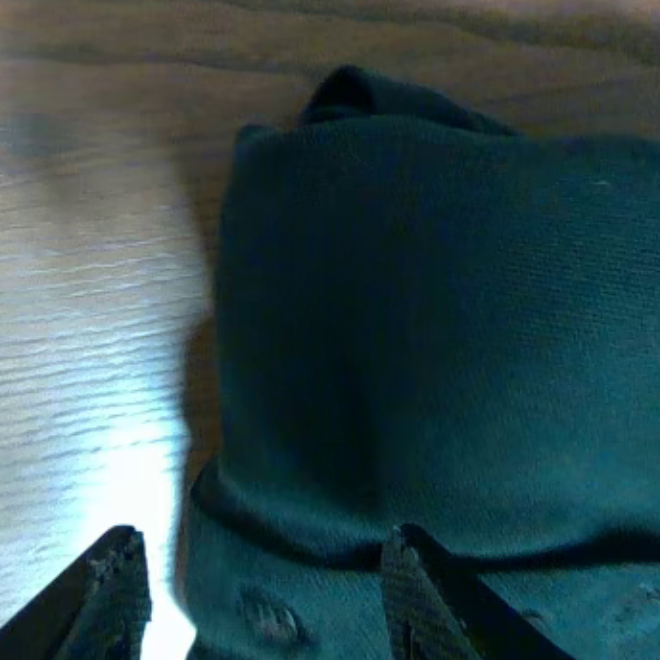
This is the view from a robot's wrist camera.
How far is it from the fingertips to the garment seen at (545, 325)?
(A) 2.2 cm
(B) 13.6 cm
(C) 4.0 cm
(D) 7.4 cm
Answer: D
